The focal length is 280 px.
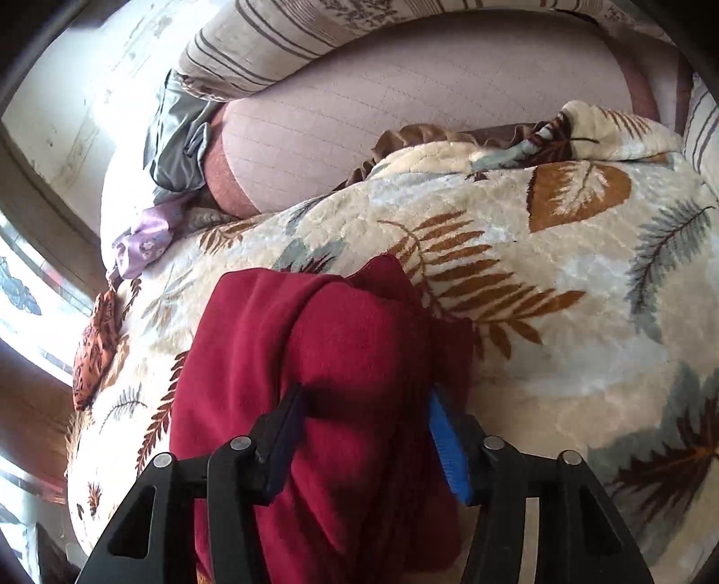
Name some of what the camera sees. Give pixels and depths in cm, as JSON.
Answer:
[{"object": "red garment", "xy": [315, 359], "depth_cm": 12.5}]

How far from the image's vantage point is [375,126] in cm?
28.2

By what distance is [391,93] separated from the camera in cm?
24.9

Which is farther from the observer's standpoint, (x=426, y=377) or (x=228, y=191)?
(x=228, y=191)

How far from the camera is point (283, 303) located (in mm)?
144

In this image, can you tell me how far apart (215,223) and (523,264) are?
456 mm

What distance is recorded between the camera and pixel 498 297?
0.173m

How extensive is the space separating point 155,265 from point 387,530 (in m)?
0.585

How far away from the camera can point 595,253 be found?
0.502 ft

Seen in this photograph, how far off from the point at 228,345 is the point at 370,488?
0.123 meters

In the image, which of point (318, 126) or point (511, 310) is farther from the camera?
point (318, 126)

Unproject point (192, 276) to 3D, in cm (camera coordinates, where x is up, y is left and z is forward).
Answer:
(6.8, 26.7, 37.7)

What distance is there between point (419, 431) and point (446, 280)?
0.117 metres

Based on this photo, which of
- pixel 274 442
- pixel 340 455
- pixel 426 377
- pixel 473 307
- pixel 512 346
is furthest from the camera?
pixel 473 307

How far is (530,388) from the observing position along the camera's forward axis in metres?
0.136

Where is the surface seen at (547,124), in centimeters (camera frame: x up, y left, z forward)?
(20.0, -19.1, 18.2)

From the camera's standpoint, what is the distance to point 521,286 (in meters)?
0.170

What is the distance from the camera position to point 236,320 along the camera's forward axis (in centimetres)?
17.8
